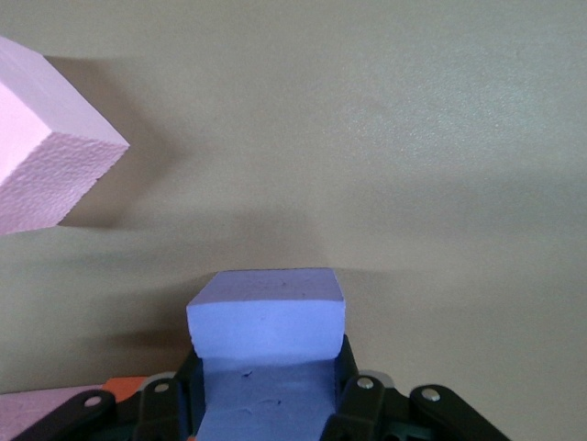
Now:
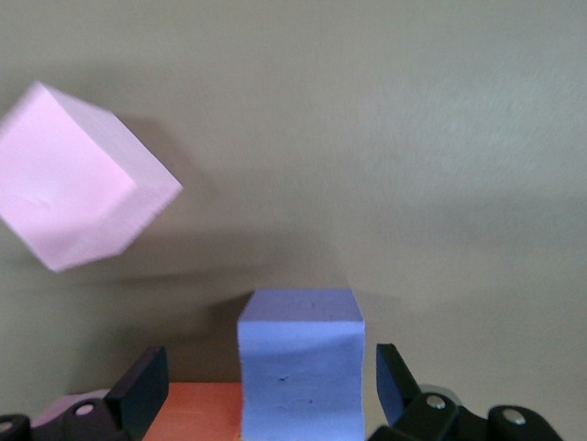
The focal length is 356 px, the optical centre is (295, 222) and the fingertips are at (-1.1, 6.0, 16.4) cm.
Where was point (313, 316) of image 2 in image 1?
[282, 295]
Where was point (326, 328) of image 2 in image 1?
[298, 308]
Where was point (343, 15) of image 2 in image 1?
out of view
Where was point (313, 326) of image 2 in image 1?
[281, 306]
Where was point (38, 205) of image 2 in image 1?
out of view
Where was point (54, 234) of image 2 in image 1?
out of view
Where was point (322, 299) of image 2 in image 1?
[296, 278]
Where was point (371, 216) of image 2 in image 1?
[356, 183]
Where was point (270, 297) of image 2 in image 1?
[234, 277]
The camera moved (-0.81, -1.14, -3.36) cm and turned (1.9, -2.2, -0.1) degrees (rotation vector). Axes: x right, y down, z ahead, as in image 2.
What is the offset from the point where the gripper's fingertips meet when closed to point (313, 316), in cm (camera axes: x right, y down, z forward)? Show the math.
Match in image 1: (282, 295)
Lens distortion: small
With the camera's turn undone = (282, 295) rotated by (-1.9, 2.2, 0.1) degrees = (295, 307)
Parallax in x = 295 - 313 = -18 px
Pixels from centre = 295 - 295 = 0 px
Depth = (focal length * move right - pixels from centre * move ahead) / parallax = (356 * (-0.81) - 0 * (-3.36)) / (-18) = (-288.36 - 0) / (-18) = -288.36 / (-18) = 16.0 cm
Right of the camera = (x - centre x) * depth / focal length = (313 - 295) * 16.0 / 356 = 0.8 cm
Down from the camera = (y - centre y) * depth / focal length = (316 - 222) * 16.0 / 356 = 4.2 cm
Offset = (right, down, depth) - fingertips = (0.8, 4.2, 16.0) - (-1.1, 6.0, 16.4) = (1.9, -1.8, -0.4) cm
Would closing now pinch that exact spot? maybe
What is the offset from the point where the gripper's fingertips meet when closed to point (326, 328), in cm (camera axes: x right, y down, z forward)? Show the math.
Match in image 1: (298, 308)
Lens distortion: small
With the camera's turn undone = (298, 308) rotated by (-1.9, 2.2, 0.1) degrees = (312, 321)
Parallax in x = 312 - 326 = -14 px
Pixels from centre = 312 - 295 = 17 px
Depth = (focal length * move right - pixels from centre * move ahead) / parallax = (356 * (-0.81) - 17 * (-3.36)) / (-14) = (-288.36 - (-57.12)) / (-14) = -231.24 / (-14) = 16.5 cm
Right of the camera = (x - centre x) * depth / focal length = (326 - 295) * 16.5 / 356 = 1.4 cm
Down from the camera = (y - centre y) * depth / focal length = (328 - 222) * 16.5 / 356 = 4.9 cm
Offset = (right, down, depth) - fingertips = (1.4, 4.9, 16.5) - (-1.1, 6.0, 16.4) = (2.5, -1.1, 0.1) cm
Would closing now pinch that exact spot? maybe
